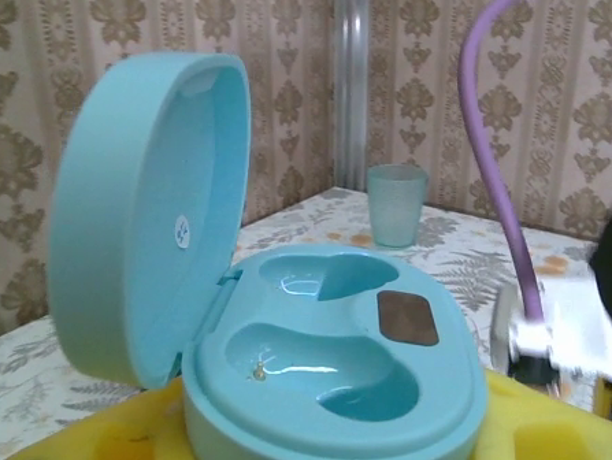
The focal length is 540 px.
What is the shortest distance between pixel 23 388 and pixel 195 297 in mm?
445

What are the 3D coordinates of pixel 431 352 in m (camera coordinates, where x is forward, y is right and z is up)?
(0.071, 0.017, -0.016)

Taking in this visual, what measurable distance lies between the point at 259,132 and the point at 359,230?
206mm

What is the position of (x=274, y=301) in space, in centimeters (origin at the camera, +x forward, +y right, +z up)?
(8.1, -0.5, -1.1)

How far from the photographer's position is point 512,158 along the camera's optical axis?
797 millimetres

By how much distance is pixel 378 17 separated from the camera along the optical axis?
860 mm

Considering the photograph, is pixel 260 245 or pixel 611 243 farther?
pixel 260 245

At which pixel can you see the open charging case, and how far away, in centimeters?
(338,388), 7.2 centimeters

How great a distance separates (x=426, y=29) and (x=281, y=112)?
0.866ft

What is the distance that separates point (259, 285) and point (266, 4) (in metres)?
0.730

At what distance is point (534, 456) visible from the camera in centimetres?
6.9

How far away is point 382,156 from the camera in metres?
0.937

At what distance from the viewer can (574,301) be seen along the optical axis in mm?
245

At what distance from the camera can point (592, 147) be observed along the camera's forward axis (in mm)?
724

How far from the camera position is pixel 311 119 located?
879 millimetres

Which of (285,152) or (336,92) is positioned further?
(336,92)

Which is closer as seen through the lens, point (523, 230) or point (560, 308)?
point (560, 308)

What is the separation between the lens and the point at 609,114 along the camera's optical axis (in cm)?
69.7
